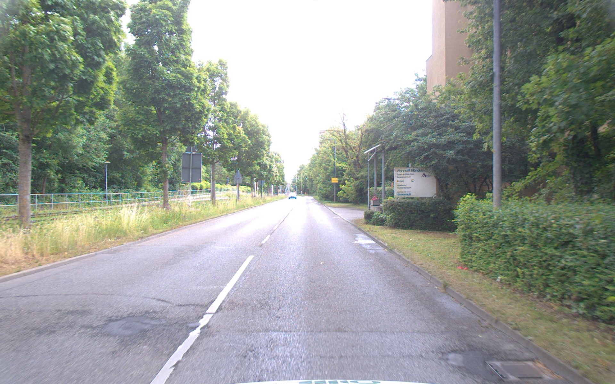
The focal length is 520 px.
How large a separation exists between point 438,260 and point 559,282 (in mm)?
4134

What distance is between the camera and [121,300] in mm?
7387

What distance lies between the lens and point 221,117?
37.6m

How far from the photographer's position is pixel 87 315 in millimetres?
6492

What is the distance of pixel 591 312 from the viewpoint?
5.85 m

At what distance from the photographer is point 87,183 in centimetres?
5117

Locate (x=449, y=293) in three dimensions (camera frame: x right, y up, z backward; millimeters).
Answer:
(2129, -1557, -8026)

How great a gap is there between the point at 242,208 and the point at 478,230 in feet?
114

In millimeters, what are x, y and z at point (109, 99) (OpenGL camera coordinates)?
(-5542, 2330, -14086)

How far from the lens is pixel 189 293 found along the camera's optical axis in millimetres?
7926

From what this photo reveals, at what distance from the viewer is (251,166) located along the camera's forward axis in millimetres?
50598

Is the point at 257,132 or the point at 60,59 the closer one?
the point at 60,59

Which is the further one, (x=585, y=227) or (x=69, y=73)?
(x=69, y=73)

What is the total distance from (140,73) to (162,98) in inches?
61.7

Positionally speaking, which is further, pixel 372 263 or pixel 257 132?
pixel 257 132

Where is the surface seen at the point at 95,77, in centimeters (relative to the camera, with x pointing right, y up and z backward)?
(-523, 256, -1249)

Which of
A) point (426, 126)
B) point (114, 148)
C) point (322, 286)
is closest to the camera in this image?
point (322, 286)

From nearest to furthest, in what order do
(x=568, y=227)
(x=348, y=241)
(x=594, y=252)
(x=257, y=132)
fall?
1. (x=594, y=252)
2. (x=568, y=227)
3. (x=348, y=241)
4. (x=257, y=132)

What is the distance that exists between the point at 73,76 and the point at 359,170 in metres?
43.6

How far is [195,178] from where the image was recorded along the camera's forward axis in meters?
29.7

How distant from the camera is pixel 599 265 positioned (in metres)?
5.62

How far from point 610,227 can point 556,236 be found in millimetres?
1160

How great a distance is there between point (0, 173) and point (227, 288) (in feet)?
112
